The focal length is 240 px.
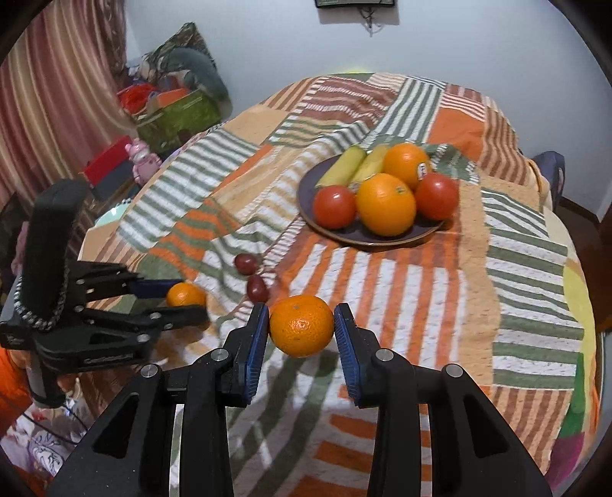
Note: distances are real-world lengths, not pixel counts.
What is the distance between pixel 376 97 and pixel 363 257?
43.2cm

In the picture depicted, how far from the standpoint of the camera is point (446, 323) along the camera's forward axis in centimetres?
15.2

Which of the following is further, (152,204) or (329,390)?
(152,204)

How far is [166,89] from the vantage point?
103.9 cm

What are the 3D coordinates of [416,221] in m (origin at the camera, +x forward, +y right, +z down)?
(0.229, 0.126, -0.035)

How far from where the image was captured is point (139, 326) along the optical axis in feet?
0.412

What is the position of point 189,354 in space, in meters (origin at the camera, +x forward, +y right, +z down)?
(0.165, -0.088, 0.082)

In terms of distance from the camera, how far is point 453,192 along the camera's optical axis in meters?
0.190

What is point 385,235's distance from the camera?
220 millimetres

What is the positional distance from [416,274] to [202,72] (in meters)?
1.648

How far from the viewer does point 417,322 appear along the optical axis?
16.1 centimetres

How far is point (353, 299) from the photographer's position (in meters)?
0.190

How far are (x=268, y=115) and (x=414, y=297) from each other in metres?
0.477

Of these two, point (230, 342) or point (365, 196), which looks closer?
point (230, 342)

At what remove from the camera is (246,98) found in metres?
1.319

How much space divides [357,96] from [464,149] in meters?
0.257

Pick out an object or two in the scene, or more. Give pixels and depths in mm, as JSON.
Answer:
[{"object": "dark plate", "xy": [306, 191], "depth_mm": 291}]

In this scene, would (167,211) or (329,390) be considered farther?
(167,211)
